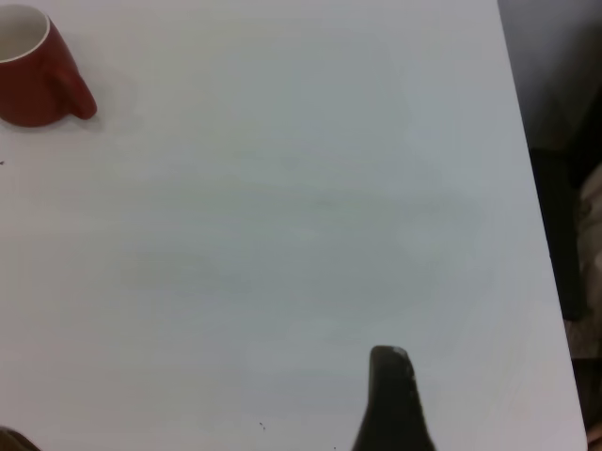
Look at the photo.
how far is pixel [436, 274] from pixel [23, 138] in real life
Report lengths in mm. ~417 mm
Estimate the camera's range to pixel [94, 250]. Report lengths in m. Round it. ~0.51 m
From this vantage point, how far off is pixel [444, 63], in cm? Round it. ~64 cm
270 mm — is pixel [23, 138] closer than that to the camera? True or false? false
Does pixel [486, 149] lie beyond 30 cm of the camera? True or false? true
